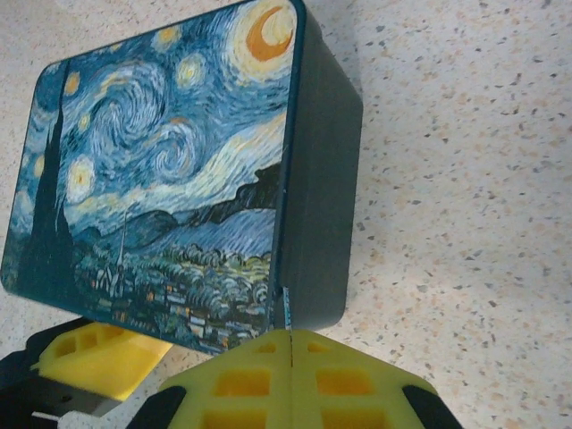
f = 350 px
From the viewpoint of this photo, point column 82, row 352 is 17.0 cm away.
From the camera's viewpoint, the closer of point column 55, row 23 and point column 526, row 170 is point column 526, row 170.
A string stretched from point column 361, row 250 to point column 275, row 89 would measure 9.0 cm.
The camera sees point column 203, row 409 at a depth of 5.8 cm.
Between point column 361, row 250 and point column 46, row 19, the one lying at greater depth is point column 46, row 19.
The segment joining point column 82, row 352 and point column 526, row 170 has a length of 21.9 cm.
